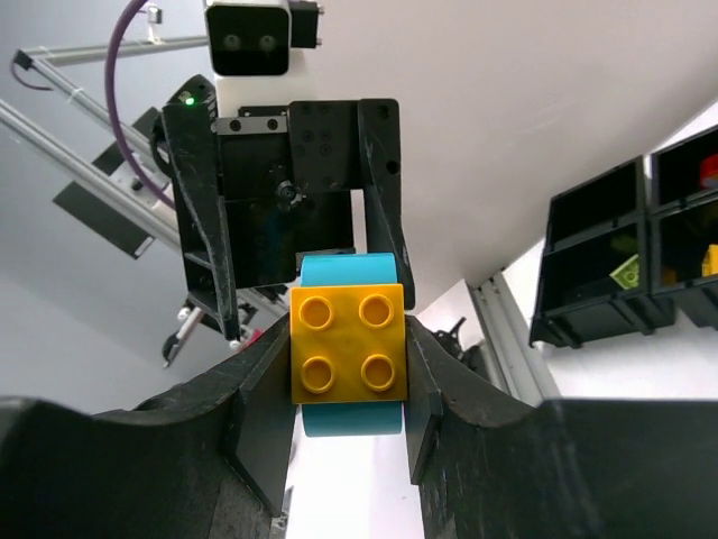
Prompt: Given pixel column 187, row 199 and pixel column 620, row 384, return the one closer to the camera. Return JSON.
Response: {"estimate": "pixel column 187, row 199"}

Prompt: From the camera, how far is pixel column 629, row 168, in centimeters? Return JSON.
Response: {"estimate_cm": 60}

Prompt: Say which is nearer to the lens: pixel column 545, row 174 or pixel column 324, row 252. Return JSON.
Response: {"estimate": "pixel column 324, row 252"}

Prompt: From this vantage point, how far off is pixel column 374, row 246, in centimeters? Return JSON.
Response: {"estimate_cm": 22}

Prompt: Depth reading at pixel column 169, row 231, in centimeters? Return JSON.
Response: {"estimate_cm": 80}

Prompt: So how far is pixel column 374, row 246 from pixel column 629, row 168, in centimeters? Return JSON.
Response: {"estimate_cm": 54}

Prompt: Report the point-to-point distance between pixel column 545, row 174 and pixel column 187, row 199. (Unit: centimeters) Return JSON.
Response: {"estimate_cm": 73}

